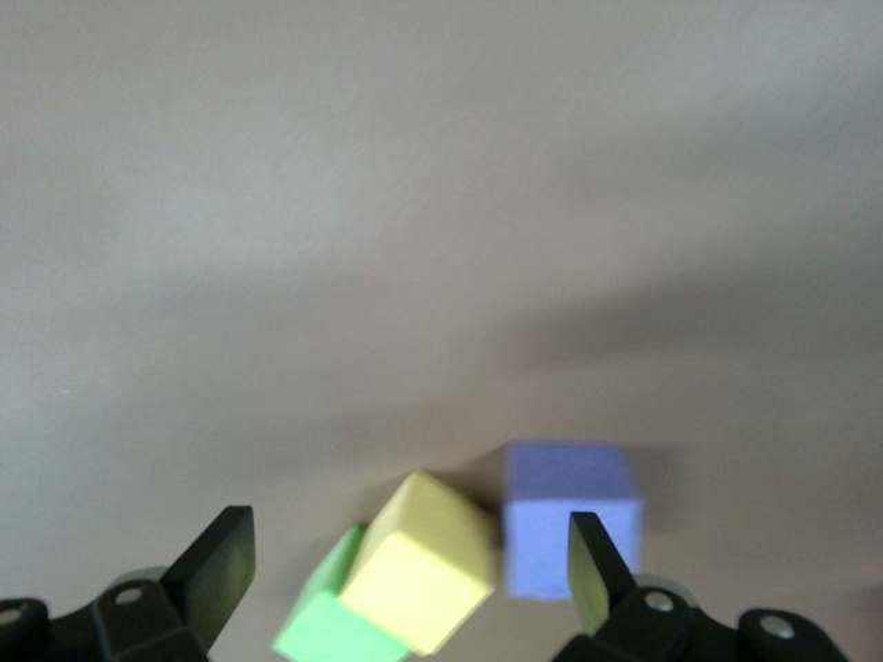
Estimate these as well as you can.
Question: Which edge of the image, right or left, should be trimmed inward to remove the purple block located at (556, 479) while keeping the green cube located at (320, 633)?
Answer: right

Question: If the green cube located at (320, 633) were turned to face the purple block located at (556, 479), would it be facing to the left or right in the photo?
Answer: right

